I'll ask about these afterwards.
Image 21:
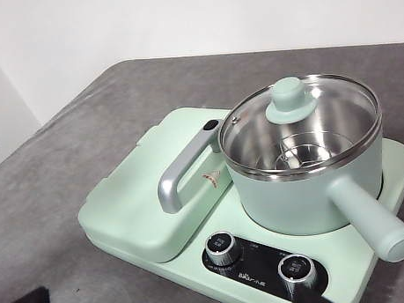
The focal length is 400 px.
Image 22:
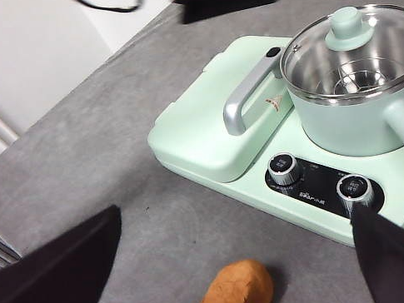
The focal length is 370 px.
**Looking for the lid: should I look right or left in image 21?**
right

